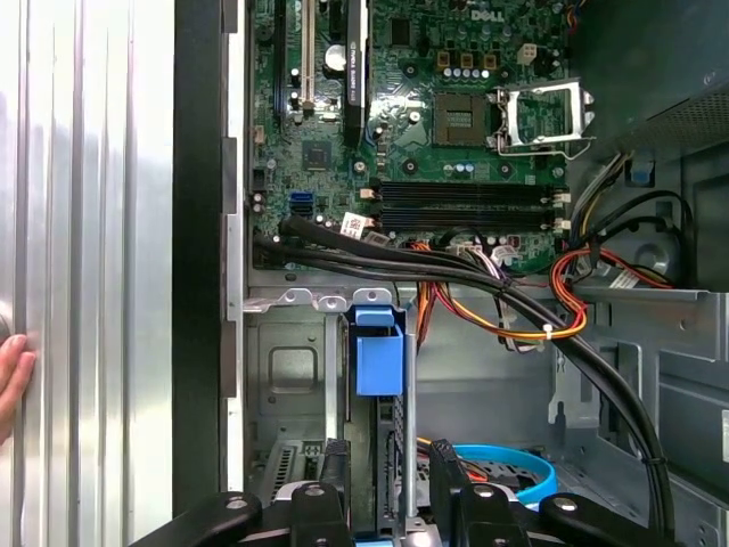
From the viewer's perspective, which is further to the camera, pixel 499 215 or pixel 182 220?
pixel 499 215

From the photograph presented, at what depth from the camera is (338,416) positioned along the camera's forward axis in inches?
8.13

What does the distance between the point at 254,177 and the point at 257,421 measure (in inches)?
7.33

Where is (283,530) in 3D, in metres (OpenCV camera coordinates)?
(-0.018, 0.055, 0.098)

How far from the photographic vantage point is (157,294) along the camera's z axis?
1.133 ft

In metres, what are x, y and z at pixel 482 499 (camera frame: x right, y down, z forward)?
(0.027, 0.051, 0.104)

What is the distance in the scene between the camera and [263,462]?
1.087 feet

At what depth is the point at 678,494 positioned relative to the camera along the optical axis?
23.9 cm

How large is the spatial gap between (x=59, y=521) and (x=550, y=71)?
518 millimetres

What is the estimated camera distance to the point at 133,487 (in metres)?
0.345

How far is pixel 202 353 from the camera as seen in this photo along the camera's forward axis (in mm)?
180

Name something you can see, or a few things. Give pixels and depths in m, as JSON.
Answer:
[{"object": "slatted counter", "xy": [103, 284], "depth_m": 0.344}]

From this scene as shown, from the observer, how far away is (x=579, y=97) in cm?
33.3

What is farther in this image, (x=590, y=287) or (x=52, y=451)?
(x=52, y=451)

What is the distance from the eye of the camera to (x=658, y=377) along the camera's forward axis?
0.841 ft

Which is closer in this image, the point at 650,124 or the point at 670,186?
the point at 650,124

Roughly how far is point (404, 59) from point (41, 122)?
0.283 metres

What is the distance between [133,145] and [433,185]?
0.233 metres
